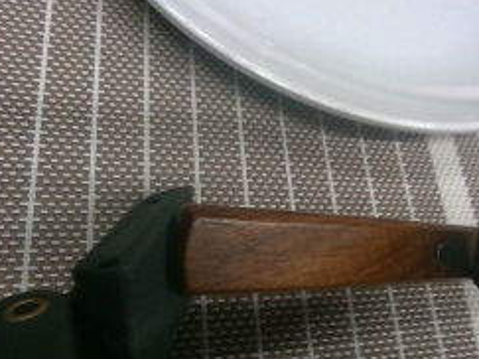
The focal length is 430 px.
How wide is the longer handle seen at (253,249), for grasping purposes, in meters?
Something like 0.014 meters.
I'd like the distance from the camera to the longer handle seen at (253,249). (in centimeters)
Somewhere near 7.9 centimeters.
